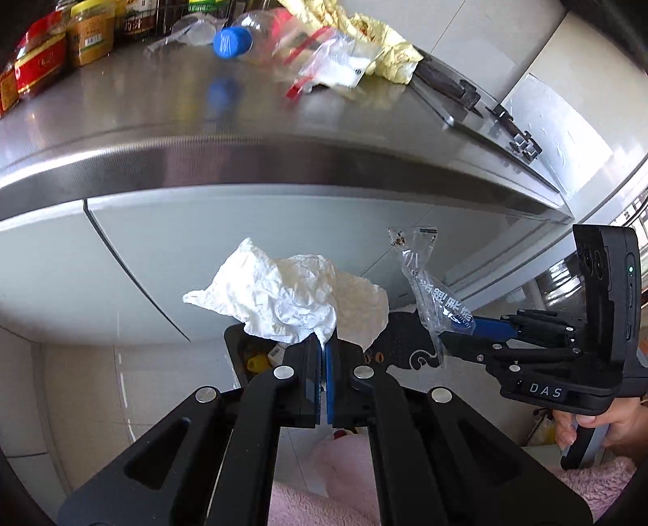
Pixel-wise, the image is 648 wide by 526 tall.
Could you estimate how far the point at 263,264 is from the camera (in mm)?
95

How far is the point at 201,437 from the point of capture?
47 mm

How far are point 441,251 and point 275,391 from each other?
1.601 ft

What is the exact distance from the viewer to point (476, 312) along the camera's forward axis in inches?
44.70

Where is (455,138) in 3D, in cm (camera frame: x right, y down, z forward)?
(15.8, -14.7, 24.4)

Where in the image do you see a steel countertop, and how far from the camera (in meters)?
(170, 121), 0.110 meters

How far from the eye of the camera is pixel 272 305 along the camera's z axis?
9.6cm

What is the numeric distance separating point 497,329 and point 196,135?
0.246 meters

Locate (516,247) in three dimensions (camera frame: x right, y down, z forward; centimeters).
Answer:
(78.0, -5.6, 79.1)

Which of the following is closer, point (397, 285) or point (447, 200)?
point (447, 200)

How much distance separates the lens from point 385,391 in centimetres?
6.7

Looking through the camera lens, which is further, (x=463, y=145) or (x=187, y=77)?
(x=463, y=145)

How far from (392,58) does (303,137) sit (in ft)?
0.777

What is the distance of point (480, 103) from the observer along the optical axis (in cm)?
56.5

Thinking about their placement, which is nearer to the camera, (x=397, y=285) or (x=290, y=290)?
(x=290, y=290)

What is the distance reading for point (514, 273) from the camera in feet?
2.676

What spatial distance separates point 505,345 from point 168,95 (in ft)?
0.945

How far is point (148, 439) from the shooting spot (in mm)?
41
